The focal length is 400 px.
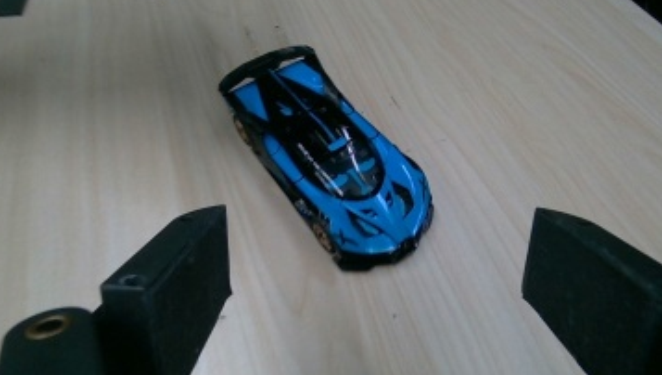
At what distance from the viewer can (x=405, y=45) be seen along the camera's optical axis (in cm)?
32.4

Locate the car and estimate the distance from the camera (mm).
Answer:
(331,158), 225 mm

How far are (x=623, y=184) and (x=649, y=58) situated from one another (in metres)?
0.14

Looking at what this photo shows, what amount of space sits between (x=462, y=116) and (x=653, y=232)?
0.13 metres

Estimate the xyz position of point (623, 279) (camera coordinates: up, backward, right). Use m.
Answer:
(-0.015, -0.064, 0.047)

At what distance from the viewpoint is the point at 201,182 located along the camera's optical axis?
24.8 cm

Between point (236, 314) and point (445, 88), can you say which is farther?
point (445, 88)

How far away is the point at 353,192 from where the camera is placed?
0.713ft

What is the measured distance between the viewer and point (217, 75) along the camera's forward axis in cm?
30.2

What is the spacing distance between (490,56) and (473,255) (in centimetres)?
17.6

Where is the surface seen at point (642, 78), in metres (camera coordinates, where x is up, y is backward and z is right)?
(0.084, -0.308, 0.241)

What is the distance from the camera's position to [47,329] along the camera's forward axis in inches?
2.20

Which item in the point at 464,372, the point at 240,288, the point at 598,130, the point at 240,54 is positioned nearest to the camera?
the point at 464,372

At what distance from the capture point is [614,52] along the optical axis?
325mm

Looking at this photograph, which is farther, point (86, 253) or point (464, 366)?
point (86, 253)

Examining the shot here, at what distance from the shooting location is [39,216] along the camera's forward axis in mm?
234

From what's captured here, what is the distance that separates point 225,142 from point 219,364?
5.45 inches

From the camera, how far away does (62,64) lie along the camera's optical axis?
0.31 metres
